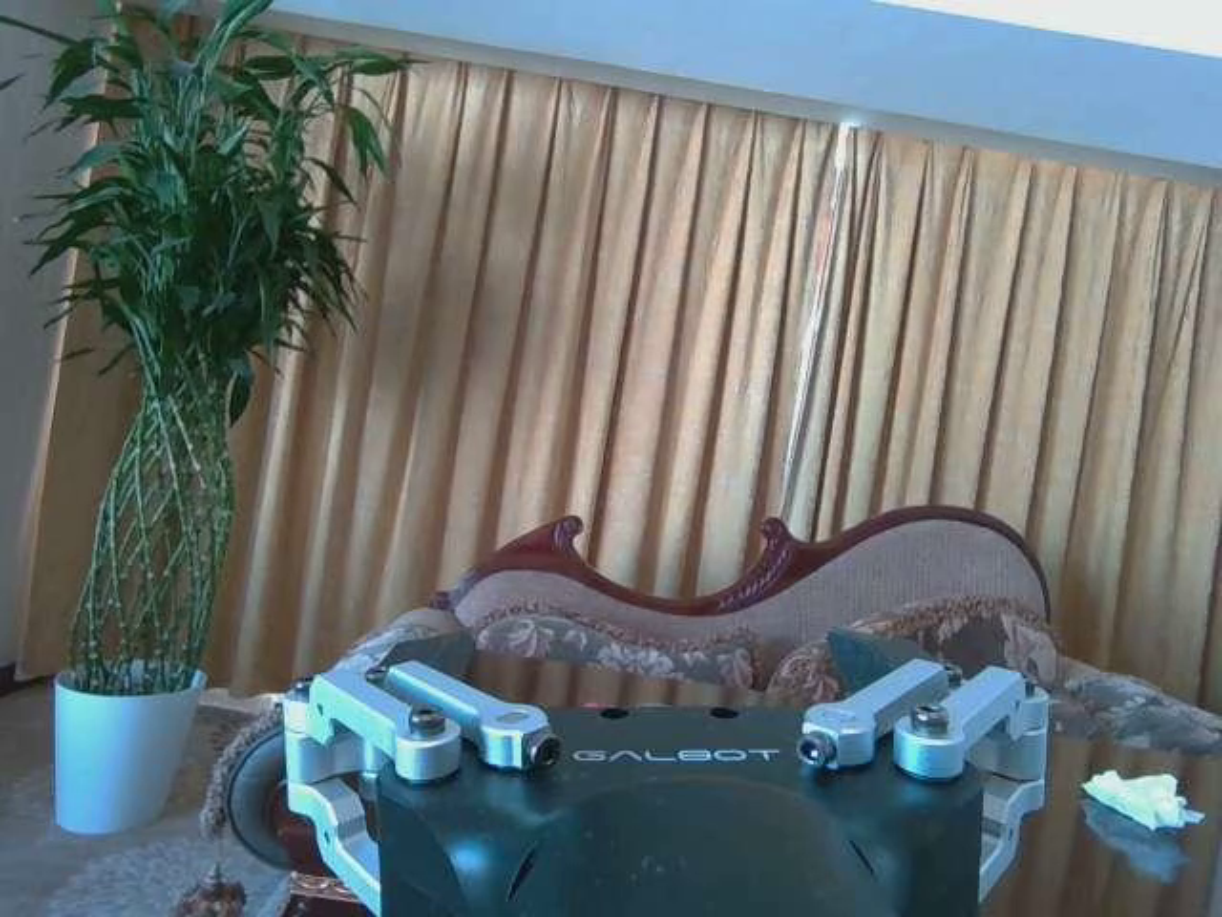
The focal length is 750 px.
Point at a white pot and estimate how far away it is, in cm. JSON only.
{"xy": [121, 744], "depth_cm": 178.3}
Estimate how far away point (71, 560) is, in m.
2.538
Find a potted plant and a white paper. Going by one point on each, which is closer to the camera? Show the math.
Potted plant: pixel (205, 247), depth ≈ 178.6 cm
White paper: pixel (1148, 801), depth ≈ 65.7 cm
Compare the depths: 65.7 < 178.6
Closer: white paper
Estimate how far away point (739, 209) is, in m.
2.621
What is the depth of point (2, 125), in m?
2.179
